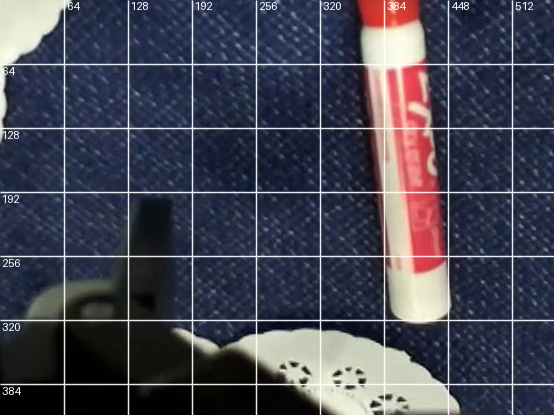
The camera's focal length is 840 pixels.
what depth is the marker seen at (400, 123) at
23.0 centimetres

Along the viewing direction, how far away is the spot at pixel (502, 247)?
26.6 centimetres

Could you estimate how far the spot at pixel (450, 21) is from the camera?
23.2 centimetres

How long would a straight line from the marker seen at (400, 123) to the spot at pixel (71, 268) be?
11.4 centimetres

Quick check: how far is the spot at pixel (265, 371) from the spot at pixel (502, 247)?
18.2 centimetres

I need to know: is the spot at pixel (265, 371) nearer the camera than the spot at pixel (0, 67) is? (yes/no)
yes

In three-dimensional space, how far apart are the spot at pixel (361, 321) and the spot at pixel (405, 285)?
3.0 centimetres

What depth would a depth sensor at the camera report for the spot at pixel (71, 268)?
26.7 centimetres

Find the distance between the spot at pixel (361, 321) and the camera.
27.8 centimetres

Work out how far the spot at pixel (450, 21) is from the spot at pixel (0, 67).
12.6 centimetres

